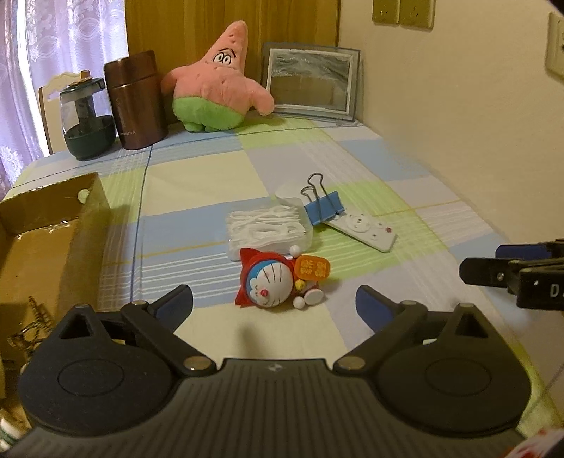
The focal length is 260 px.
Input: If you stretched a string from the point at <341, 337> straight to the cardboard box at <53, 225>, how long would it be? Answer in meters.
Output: 0.398 meters
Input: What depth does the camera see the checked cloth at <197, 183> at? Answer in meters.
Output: 0.362 meters
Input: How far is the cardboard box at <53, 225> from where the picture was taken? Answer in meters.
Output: 0.283 meters
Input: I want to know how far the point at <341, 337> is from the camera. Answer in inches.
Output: 7.6 inches
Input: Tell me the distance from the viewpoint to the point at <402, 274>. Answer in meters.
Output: 0.240 meters
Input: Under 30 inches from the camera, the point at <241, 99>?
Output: Yes
